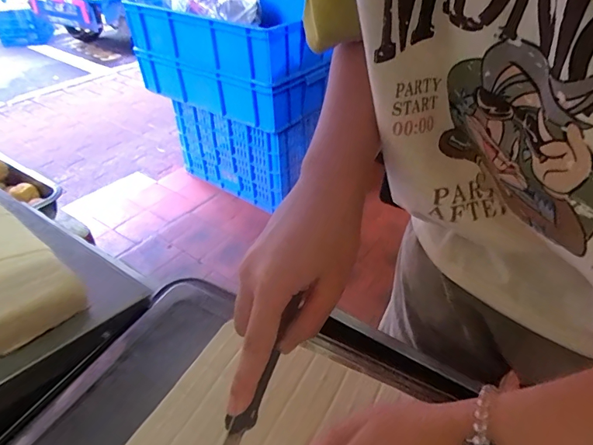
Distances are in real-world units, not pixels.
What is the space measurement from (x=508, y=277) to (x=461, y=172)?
14.7 centimetres

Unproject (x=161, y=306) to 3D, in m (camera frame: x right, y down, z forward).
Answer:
(-0.143, 0.087, 0.490)

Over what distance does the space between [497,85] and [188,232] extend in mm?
1564

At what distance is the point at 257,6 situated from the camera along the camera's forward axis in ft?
5.340

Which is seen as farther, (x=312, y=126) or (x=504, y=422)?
(x=312, y=126)

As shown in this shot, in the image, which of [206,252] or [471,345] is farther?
[206,252]

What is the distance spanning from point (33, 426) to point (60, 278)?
0.412 feet

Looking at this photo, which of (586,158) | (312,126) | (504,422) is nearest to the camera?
(586,158)

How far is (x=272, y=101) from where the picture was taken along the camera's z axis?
1397mm

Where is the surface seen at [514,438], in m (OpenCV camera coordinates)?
(0.134, 0.131, 0.267)

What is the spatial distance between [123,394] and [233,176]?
1.436 metres

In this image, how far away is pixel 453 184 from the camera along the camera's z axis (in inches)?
12.59

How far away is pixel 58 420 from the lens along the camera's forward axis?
1.321 ft

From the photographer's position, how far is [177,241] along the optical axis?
1655 millimetres

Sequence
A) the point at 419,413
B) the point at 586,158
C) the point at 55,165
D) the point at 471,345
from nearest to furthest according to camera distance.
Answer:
the point at 586,158, the point at 419,413, the point at 471,345, the point at 55,165

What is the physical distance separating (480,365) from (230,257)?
3.942 ft

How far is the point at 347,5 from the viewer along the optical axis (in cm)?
29.3

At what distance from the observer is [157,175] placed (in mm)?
2484

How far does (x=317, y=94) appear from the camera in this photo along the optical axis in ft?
5.105

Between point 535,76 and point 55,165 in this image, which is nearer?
point 535,76

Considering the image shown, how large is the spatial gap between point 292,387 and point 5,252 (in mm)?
317

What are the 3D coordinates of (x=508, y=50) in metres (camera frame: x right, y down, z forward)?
(0.107, -0.087, 0.202)

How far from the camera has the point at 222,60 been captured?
4.821ft
